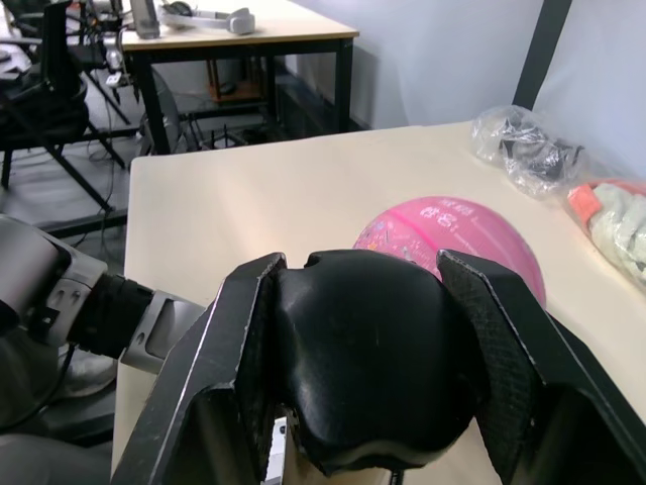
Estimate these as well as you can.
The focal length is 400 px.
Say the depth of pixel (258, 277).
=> Roughly 78 millimeters.
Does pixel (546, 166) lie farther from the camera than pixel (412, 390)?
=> yes
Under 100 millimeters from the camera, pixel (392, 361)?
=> yes
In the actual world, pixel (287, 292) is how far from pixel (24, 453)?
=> Looks like 444 millimeters.
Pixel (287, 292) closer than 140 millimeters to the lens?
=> yes
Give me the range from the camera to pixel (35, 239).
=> Roughly 275 millimeters from the viewpoint.
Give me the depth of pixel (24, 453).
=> 371 millimeters or so.
